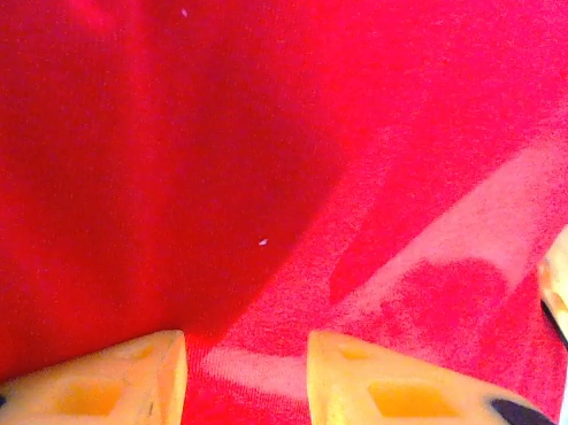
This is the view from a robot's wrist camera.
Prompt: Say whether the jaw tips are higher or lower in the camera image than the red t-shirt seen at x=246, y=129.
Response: Lower.

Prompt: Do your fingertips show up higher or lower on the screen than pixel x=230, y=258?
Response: Lower.

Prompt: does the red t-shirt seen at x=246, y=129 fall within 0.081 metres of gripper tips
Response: Yep.

